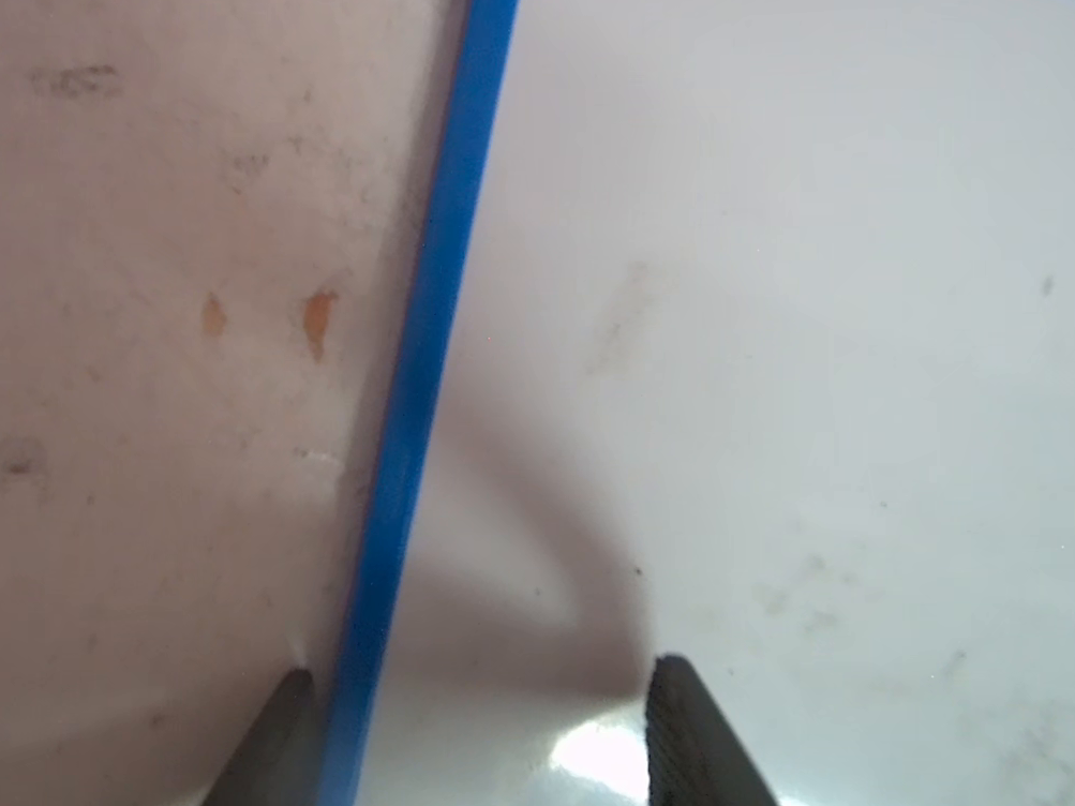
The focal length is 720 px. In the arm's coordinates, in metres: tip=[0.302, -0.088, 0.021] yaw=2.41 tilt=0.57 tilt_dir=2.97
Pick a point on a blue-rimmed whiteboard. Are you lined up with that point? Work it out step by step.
Blue-rimmed whiteboard: pixel (953, 349)
Where the gripper would land: (428, 676)
Error right in the picture ≈ 0.071 m
Error up in the picture ≈ 0.042 m
Picture right, in the arm's axes = (cos(yaw), sin(yaw)) = (cos(2.41), sin(2.41)) = (-0.744, 0.668)
Picture up, in the arm's axes = (-sin(yaw), cos(yaw)) = (-0.668, -0.744)
Move = error right × picture right + error up × picture up = 0.071 × (-0.744, 0.668) + 0.042 × (-0.668, -0.744) = (-0.081, 0.016) m
Goal = tip + move = (0.302, -0.088) + (-0.081, 0.016) = (0.221, -0.072) m
Length of the move = √((-0.081)² + 0.016²) = 0.083 m
Lined up (within 0.02 m)? 0.083 ≥ 0.02, so no
